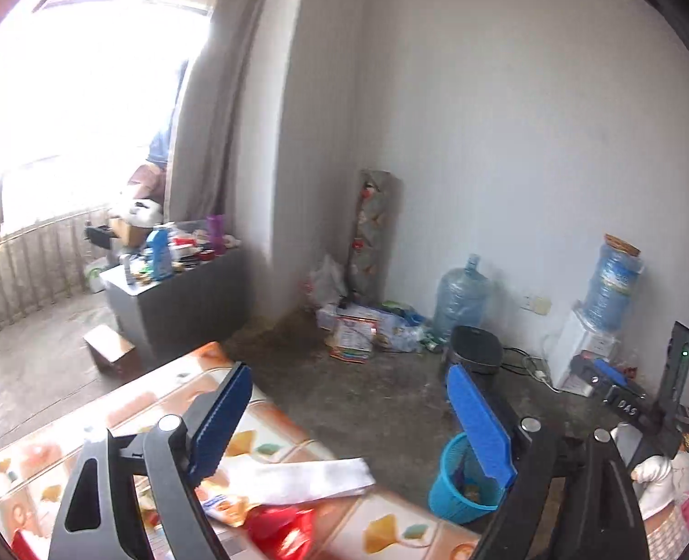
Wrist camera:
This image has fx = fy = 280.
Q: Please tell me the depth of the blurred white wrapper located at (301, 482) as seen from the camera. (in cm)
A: About 24.9cm.
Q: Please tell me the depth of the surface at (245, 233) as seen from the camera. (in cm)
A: About 129.1cm.
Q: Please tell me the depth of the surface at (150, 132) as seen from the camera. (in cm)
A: About 145.3cm.
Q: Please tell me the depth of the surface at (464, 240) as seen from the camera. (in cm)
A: About 136.9cm.
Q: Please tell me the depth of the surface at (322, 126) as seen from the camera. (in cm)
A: About 126.4cm.
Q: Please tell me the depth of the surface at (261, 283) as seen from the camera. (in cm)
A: About 131.8cm.
